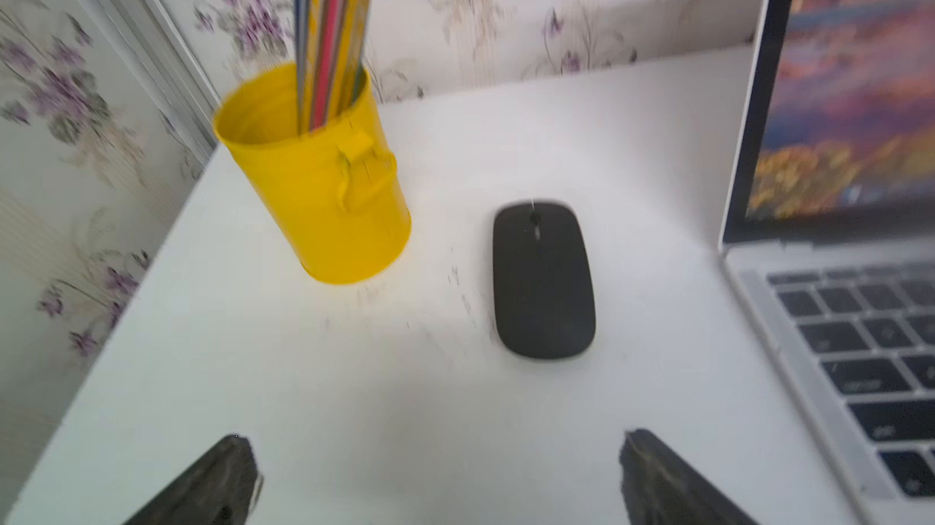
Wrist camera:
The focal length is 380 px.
- forward fingertip travel left to the black mouse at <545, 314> (centimetres): 11
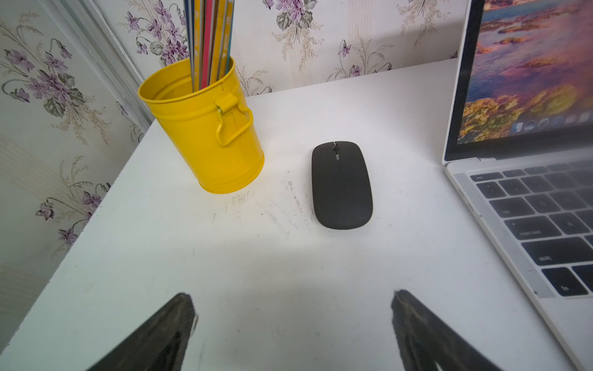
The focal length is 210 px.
- forward fingertip travel left to the laptop at <517, 157> (centimetres): 13
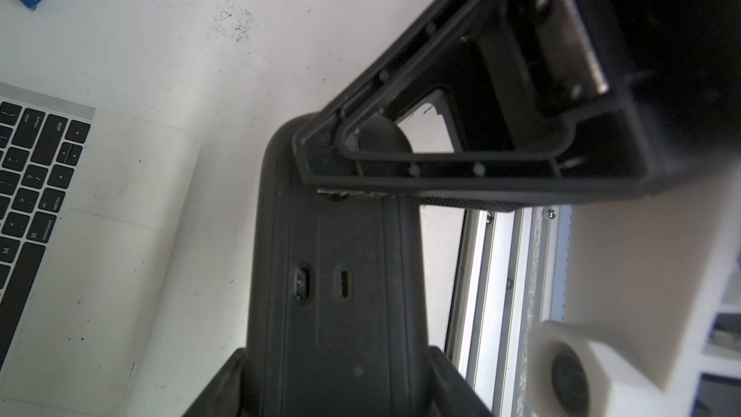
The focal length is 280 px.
- forward fingertip travel left to the laptop (centimetres): 15
